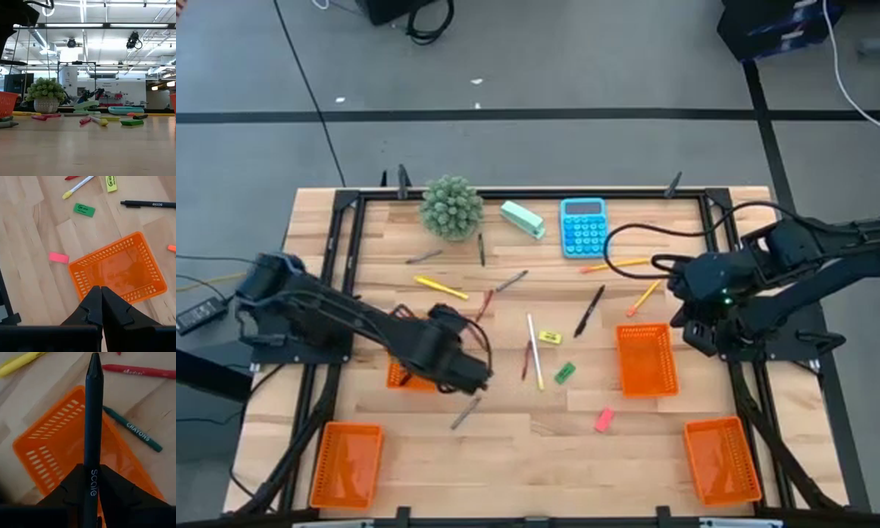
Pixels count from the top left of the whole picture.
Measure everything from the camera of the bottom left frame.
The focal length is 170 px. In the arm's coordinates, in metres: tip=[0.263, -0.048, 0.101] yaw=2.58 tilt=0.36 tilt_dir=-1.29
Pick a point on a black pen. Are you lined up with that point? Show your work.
Black pen: pixel (93, 412)
Spot straight below the gripper: (109, 449)
Gap right in the picture ≈ 0.003 m
Gap up in the picture ≈ 0.038 m
Picture right, in the arm's axes = (cos(yaw), sin(yaw)) = (cos(2.58), sin(2.58)) = (-0.846, 0.533)
Picture up, in the arm's axes = (-sin(yaw), cos(yaw)) = (-0.533, -0.846)
Move = gap right · picture right + gap up · picture up = 0.003 · (-0.846, 0.533) + 0.038 · (-0.533, -0.846) = (-0.023, -0.031) m
New position = tip + move = (0.263, -0.048) + (-0.023, -0.031) = (0.240, -0.079) m
Length of the move = √((-0.023)² + (-0.031)²) = 0.039 m
Lined up (within 0.02 m)? 0.039 ≥ 0.02, so no
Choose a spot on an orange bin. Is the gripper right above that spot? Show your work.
Orange bin: pixel (53, 453)
Spot straight below the gripper: (109, 449)
Gap right in the picture ≈ -0.080 m
Gap up in the picture ≈ -0.009 m
Picture right, in the arm's axes = (cos(yaw), sin(yaw)) = (cos(2.58), sin(2.58)) = (-0.846, 0.533)
Picture up, in the arm's axes = (-sin(yaw), cos(yaw)) = (-0.533, -0.846)
Move = gap right · picture right + gap up · picture up = -0.080 · (-0.846, 0.533) + (-0.009) · (-0.533, -0.846) = (0.072, -0.035) m
New position = tip + move = (0.263, -0.048) + (0.072, -0.035) = (0.335, -0.083) m
Length of the move = √(0.072² + (-0.035)²) = 0.080 m
Lined up (within 0.02 m)? 0.080 ≥ 0.02, so no
